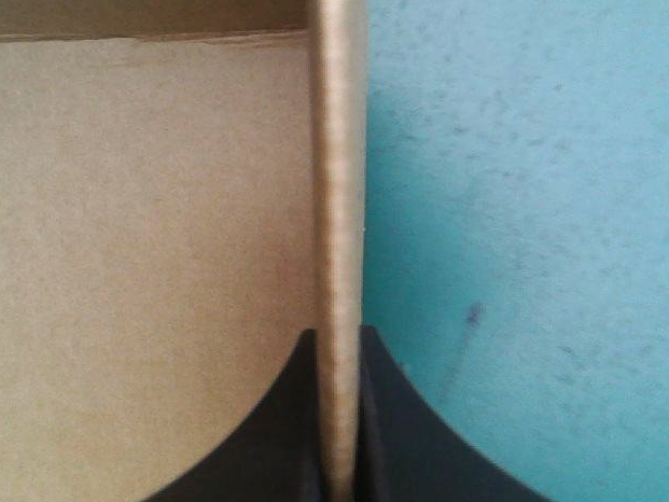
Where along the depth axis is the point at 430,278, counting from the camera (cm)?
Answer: Depth: 22.4 centimetres.
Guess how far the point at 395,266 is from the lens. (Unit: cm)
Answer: 22.5 centimetres.
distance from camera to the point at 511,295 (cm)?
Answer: Somewhere near 22.0 centimetres.
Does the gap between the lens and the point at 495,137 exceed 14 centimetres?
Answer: Yes.
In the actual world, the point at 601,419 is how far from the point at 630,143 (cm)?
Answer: About 11.0 centimetres apart.
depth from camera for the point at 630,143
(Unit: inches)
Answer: Around 8.0 inches.
